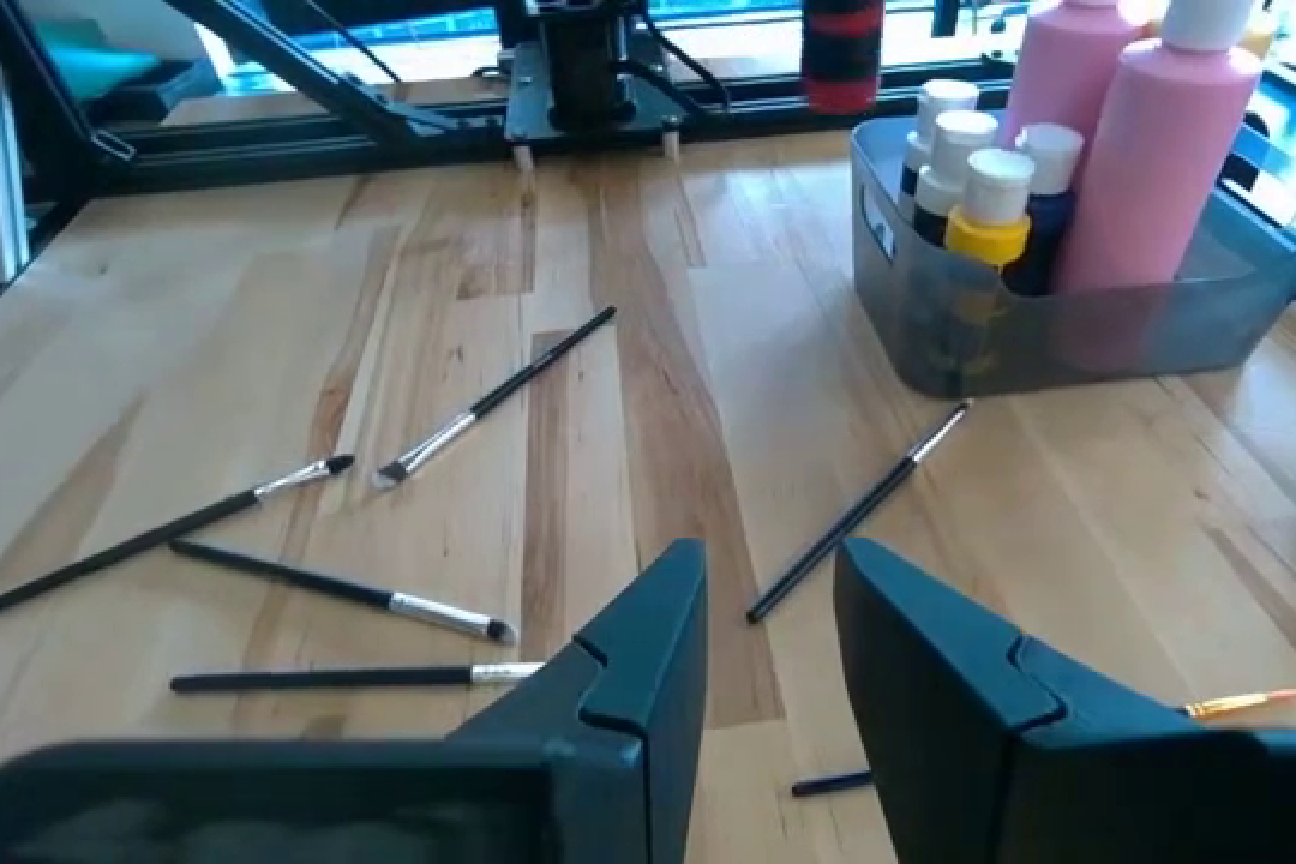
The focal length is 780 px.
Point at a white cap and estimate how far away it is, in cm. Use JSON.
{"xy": [1047, 142], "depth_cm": 32.6}
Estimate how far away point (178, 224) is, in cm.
50.9
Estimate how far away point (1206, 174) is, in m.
0.303
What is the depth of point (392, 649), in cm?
27.6
